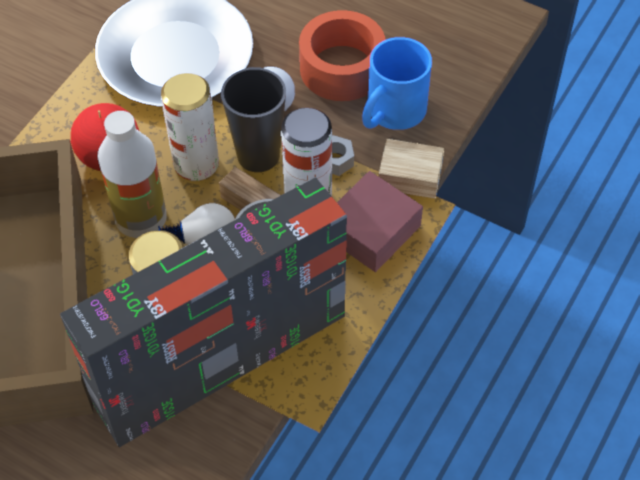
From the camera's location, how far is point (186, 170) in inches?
54.10

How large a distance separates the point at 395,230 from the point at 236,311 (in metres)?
0.241

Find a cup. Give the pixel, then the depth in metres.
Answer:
(255, 130), 1.322 metres

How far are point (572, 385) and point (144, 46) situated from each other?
885 mm

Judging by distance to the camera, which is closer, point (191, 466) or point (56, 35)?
point (191, 466)

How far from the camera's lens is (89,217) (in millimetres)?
1367

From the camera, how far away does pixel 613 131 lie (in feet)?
7.247

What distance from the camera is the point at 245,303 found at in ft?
3.756

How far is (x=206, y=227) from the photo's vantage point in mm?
1300

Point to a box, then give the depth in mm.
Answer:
[378,220], 1315 mm

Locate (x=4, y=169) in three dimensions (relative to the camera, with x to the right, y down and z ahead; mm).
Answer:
(-349, -78, 1340)

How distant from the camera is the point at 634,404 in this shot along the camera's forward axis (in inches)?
75.05

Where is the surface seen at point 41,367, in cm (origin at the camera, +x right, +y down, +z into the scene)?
(-28.9, 13.3, 125.9)

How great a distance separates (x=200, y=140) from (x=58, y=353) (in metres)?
0.276

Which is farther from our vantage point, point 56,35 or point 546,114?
point 546,114

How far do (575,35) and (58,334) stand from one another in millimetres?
1400

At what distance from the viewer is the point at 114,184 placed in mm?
1272

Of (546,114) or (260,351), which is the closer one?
(260,351)

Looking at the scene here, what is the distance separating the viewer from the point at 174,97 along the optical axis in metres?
1.289
